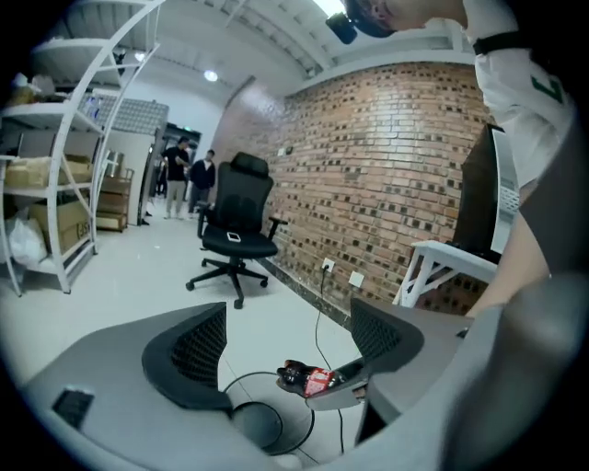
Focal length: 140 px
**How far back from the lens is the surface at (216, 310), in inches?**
approx. 2.8 inches

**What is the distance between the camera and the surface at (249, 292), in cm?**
approx. 107.1 centimeters

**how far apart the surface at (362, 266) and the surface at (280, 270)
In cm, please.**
approx. 83.0 centimeters

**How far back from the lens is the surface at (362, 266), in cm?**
approx. 90.7 centimeters

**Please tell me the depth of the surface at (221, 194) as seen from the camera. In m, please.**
approx. 1.067 meters

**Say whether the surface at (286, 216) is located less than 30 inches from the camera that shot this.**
no

